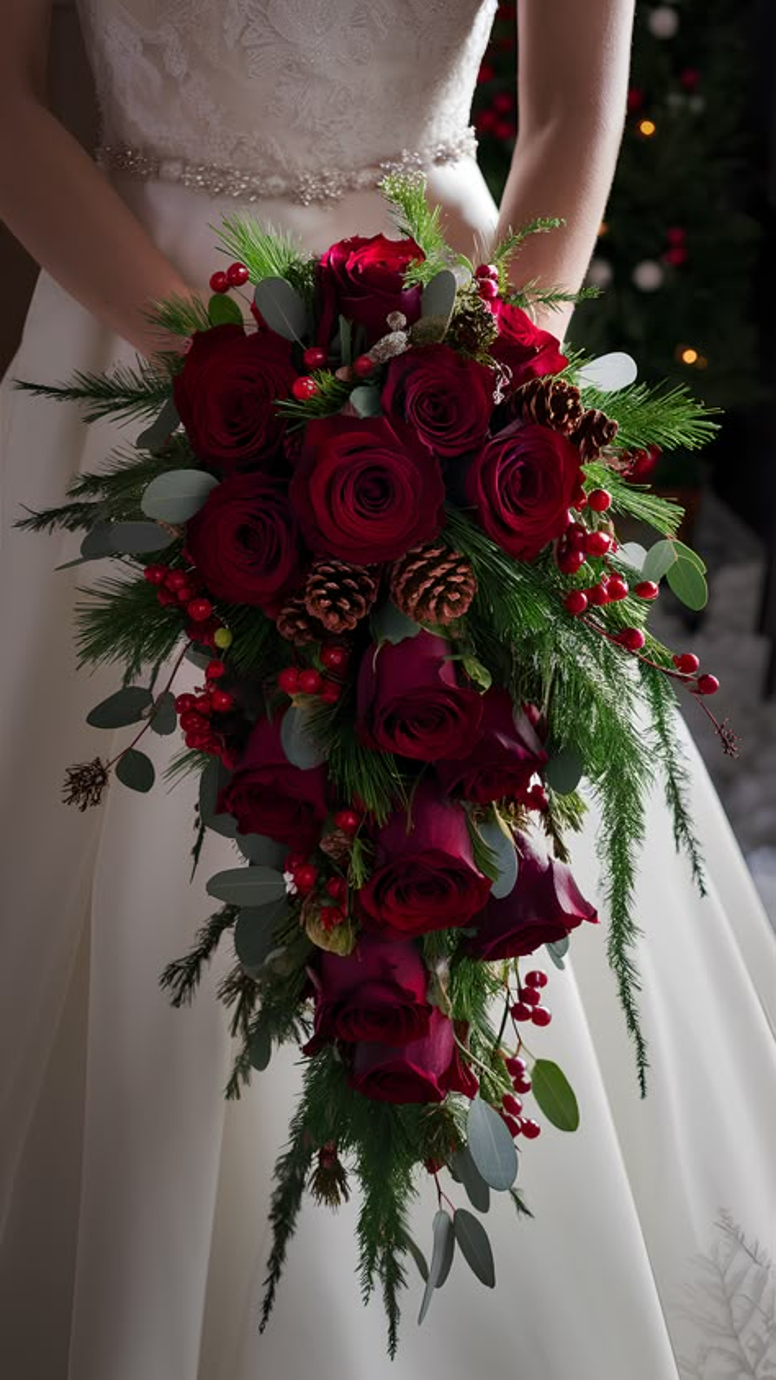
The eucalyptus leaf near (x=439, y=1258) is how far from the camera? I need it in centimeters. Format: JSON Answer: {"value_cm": 113.3}
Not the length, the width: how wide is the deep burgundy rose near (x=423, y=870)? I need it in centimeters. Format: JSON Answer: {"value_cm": 7.7}
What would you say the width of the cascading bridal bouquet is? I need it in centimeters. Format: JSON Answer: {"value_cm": 33.3}
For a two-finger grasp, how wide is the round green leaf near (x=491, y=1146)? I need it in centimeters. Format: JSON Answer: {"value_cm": 2.4}
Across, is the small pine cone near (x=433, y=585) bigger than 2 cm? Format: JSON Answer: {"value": true}
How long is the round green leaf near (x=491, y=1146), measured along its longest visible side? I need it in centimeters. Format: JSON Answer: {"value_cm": 5.2}
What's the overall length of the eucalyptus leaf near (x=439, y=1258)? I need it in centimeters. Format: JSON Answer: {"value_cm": 6.2}
